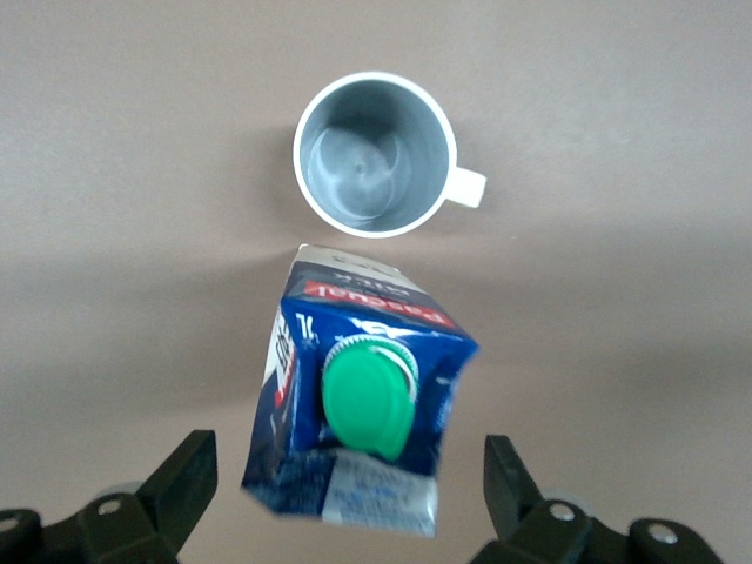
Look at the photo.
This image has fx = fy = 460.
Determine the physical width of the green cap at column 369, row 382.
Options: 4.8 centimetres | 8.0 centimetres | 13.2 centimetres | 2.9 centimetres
2.9 centimetres

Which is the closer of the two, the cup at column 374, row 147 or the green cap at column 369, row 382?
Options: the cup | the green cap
the green cap

